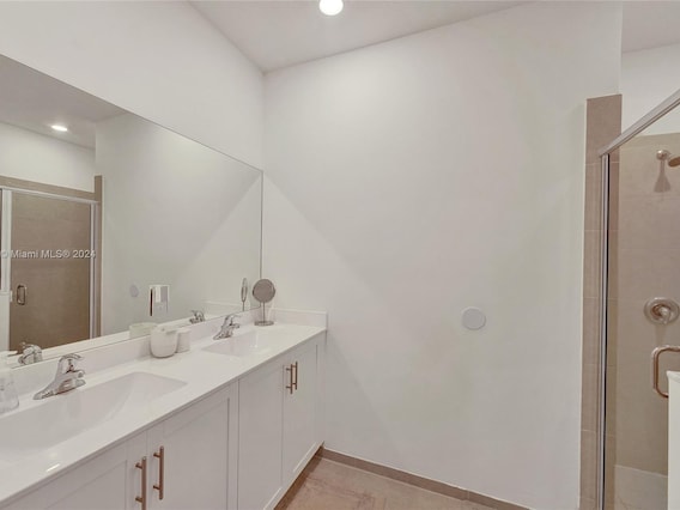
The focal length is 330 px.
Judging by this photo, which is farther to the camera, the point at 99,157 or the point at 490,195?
the point at 490,195

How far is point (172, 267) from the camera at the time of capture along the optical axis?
172 cm

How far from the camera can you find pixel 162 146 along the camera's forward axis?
5.38 feet

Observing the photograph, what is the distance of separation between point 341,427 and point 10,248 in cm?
192

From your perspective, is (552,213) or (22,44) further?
(552,213)

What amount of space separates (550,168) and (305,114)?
151 centimetres

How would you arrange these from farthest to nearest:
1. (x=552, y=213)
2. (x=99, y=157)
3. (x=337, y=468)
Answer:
1. (x=337, y=468)
2. (x=552, y=213)
3. (x=99, y=157)

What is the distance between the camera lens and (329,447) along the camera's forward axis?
6.97ft

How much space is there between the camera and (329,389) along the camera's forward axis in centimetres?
214

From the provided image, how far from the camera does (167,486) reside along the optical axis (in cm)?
102

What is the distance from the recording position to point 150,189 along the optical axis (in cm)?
159

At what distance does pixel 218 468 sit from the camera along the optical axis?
1.23 meters

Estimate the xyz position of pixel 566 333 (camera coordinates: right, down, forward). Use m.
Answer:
(1.15, 0.40, 1.71)

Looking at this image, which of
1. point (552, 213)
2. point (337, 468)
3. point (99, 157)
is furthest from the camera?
point (337, 468)

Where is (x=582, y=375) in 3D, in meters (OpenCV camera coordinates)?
(1.19, 0.60, 1.67)

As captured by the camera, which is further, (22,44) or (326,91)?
(326,91)

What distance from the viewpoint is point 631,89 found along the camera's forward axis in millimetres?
2036

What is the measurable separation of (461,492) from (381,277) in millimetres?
1278

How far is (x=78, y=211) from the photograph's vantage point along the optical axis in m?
1.30

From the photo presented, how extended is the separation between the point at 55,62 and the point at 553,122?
223 cm

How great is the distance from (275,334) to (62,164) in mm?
1347

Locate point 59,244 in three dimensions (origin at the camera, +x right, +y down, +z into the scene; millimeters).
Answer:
(-1119, -40, 1243)

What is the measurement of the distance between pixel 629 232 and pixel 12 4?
8.23ft
